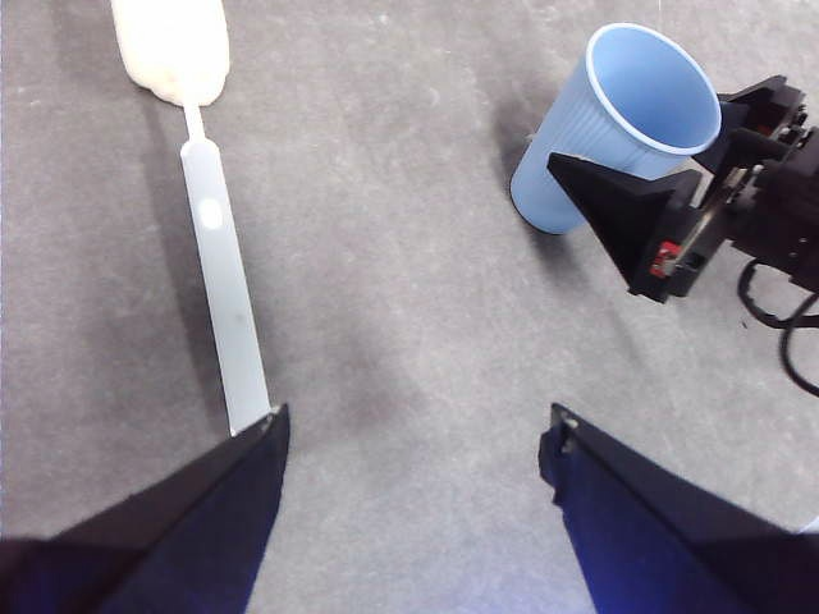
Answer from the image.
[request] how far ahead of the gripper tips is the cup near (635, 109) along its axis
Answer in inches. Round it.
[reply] 10 inches
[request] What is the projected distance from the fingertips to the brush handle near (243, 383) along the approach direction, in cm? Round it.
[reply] 13 centimetres
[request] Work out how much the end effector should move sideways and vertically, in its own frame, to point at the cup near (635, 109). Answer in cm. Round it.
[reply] Right by 13 centimetres / up by 6 centimetres
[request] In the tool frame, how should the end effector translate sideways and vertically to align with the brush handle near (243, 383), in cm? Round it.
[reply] Left by 8 centimetres / down by 6 centimetres
